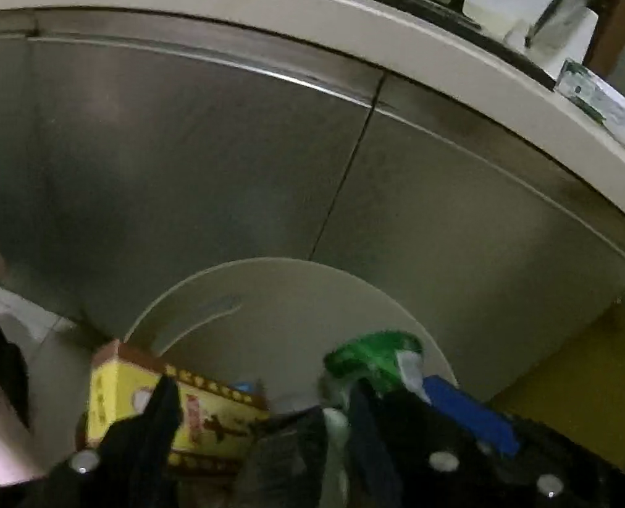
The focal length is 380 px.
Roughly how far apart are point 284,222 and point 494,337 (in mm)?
305

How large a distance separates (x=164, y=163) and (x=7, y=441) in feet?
1.055

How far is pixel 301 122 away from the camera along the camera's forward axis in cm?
32.0

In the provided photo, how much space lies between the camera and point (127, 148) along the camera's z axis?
368mm

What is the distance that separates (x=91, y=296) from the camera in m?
0.603

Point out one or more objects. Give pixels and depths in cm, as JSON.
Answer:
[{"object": "white bin", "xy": [268, 320], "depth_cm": 27.1}]

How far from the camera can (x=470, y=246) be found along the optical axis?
36.5 centimetres

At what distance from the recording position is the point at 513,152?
29.3cm

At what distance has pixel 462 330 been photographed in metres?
0.451

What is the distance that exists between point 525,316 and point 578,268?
9.5 cm

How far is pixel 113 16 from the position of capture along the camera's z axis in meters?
0.268

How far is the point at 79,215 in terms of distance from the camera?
45.7cm

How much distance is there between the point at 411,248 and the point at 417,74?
0.586 ft

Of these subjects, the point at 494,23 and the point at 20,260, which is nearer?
the point at 494,23

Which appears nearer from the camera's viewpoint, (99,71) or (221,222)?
(99,71)

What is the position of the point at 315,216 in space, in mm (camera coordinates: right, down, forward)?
(3, -38, 382)

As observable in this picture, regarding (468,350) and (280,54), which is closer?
(280,54)

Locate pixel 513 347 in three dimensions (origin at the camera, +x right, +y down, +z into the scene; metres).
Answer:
(0.275, 0.115, 0.450)
